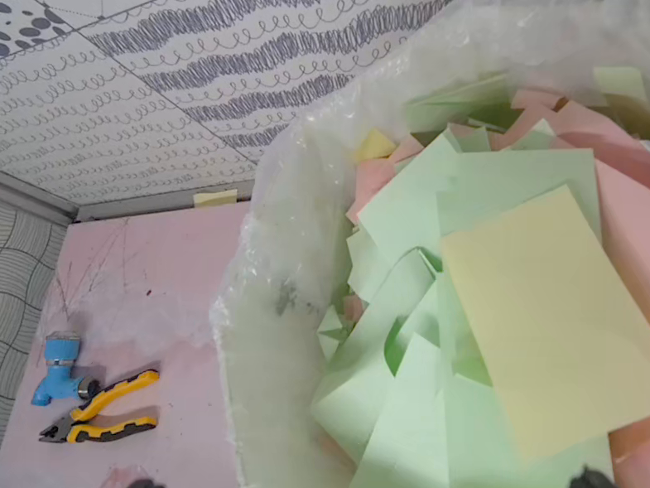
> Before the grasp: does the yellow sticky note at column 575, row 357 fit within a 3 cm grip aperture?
no
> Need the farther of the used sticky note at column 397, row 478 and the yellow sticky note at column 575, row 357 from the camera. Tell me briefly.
The used sticky note is further.
